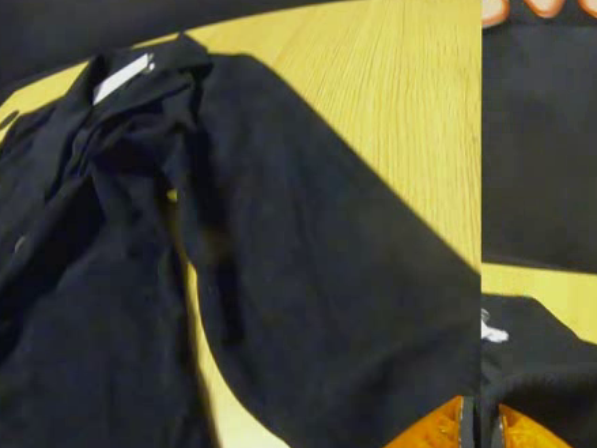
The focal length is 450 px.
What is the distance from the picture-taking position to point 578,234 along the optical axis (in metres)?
0.486

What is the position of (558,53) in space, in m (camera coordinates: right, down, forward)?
(0.284, -0.240, 0.430)

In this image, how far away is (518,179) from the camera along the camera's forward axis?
1.712 feet

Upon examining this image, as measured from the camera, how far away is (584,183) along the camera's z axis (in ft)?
1.513

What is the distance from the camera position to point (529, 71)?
1.519ft

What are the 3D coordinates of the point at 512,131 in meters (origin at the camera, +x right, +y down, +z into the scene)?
(0.259, -0.138, 0.505)

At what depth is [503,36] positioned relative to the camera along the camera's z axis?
0.470 metres

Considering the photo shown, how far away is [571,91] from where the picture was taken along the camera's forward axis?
43.5cm

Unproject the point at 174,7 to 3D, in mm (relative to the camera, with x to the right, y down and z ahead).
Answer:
(-229, -368, 608)

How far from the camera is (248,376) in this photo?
0.579 feet

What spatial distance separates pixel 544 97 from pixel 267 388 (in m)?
0.489

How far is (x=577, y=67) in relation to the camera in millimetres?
420

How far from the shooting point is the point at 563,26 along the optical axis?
413 mm
